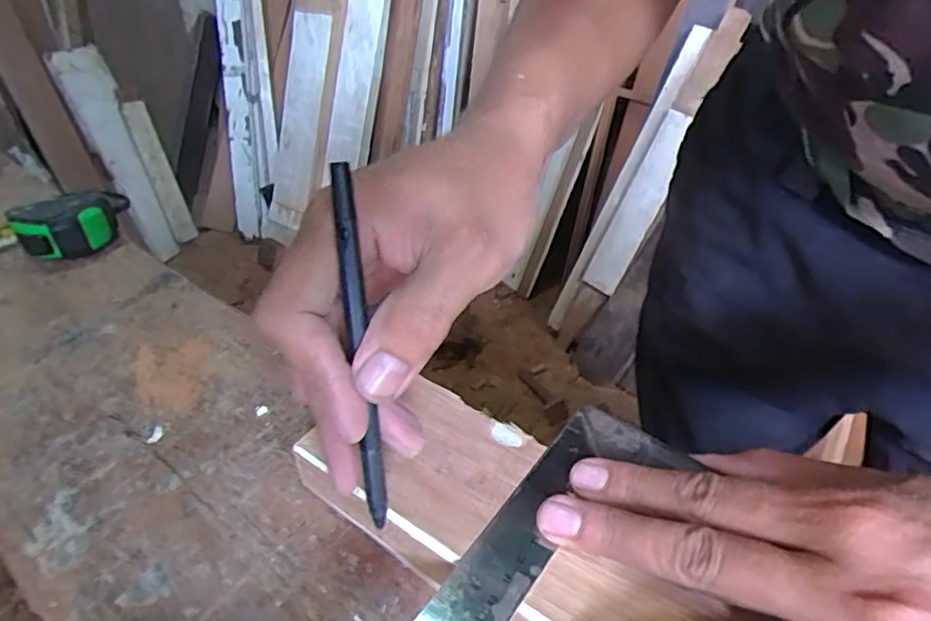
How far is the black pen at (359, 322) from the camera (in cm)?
21.2
